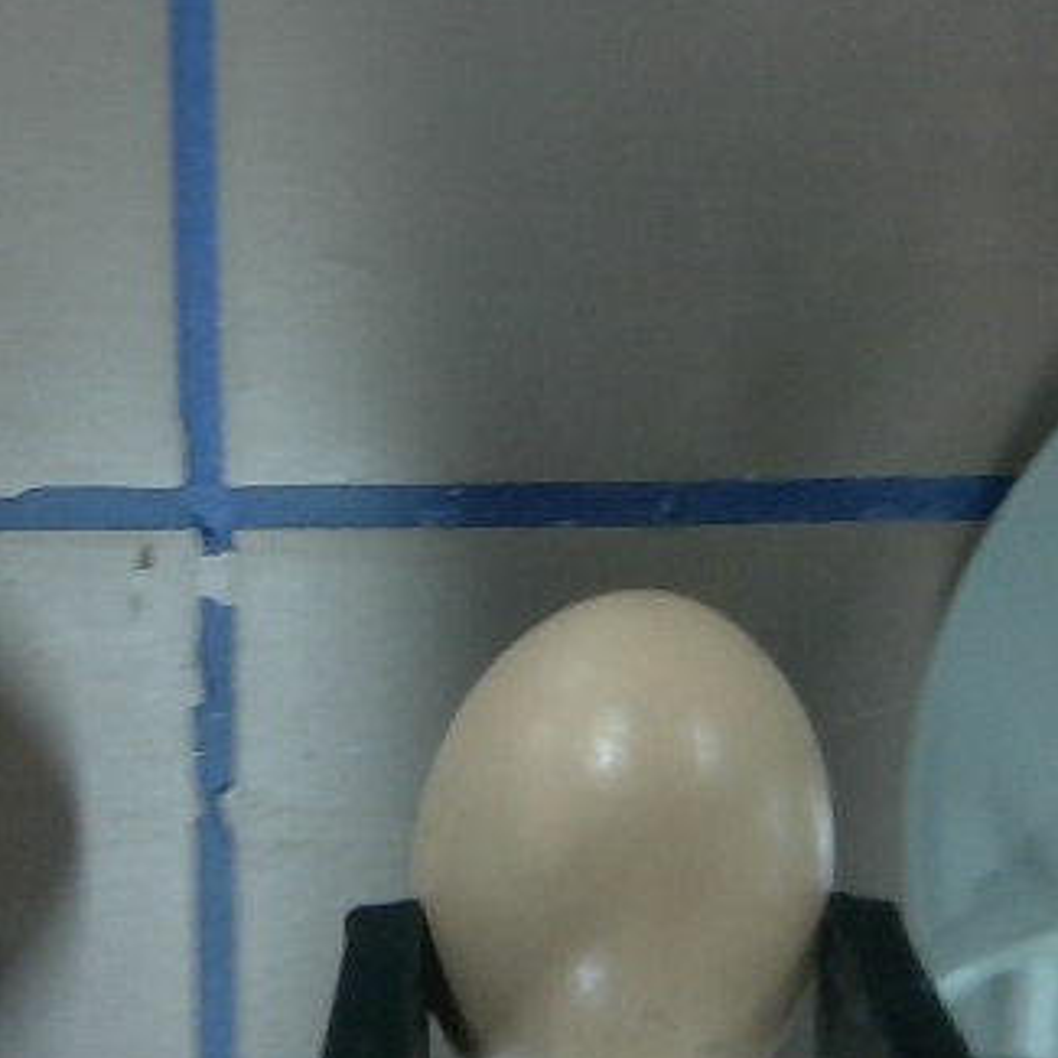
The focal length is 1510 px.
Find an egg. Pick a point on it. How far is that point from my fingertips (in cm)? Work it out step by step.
Where the fingertips would meet: at (616, 998), depth ≈ 16.0 cm
Egg: at (626, 802), depth ≈ 14.6 cm
Ahead = object depth − fingertip depth = 14.6 − 16.0 = -1.4 cm
Right of the fingertips ≈ 0.0 cm
Down from the fingertips ≈ -2.4 cm
Straight-line distance = √(ahead² + right² + down²) = √((-1.4)² + 0.0² + (-2.4)²) = 2.8 cm
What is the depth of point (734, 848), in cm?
14.7
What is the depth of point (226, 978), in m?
0.357
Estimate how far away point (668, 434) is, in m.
0.335
